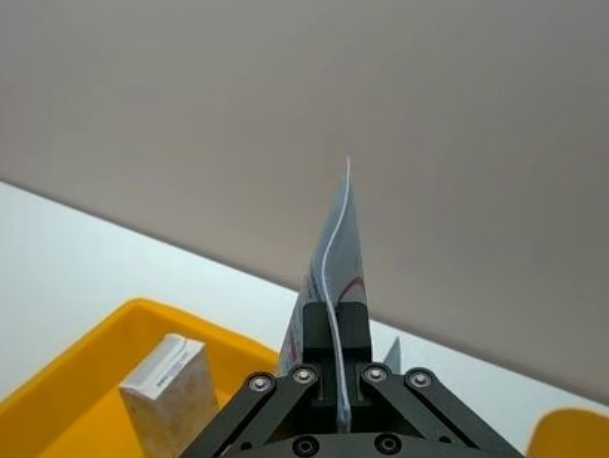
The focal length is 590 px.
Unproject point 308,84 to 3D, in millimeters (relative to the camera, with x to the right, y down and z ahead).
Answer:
(3, -119, 486)

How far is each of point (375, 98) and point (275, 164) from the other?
0.133m

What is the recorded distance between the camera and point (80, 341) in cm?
48.3

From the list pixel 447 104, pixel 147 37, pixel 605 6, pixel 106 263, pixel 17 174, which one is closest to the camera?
pixel 605 6

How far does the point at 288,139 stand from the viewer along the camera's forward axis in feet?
1.737

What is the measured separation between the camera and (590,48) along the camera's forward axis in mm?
359

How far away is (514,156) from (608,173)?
0.063m

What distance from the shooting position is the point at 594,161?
1.287 feet

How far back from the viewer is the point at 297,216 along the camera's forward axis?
0.578 m

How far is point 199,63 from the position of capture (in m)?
0.538

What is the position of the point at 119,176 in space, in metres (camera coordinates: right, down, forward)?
(-0.219, -0.062, 0.697)

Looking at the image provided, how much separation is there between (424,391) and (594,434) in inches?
10.44

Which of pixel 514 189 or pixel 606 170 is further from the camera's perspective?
pixel 514 189

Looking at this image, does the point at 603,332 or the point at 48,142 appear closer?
the point at 603,332

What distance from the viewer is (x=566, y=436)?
358 millimetres

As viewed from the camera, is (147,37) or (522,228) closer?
(522,228)

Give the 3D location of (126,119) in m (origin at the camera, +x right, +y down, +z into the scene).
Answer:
(-0.191, -0.118, 0.635)

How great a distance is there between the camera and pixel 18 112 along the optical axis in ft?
2.424

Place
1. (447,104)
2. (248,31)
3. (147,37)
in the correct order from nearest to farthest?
(447,104)
(248,31)
(147,37)

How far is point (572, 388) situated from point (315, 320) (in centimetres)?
44.1

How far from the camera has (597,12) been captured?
13.67 inches

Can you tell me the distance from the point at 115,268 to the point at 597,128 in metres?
0.517

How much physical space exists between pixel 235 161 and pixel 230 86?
79 millimetres
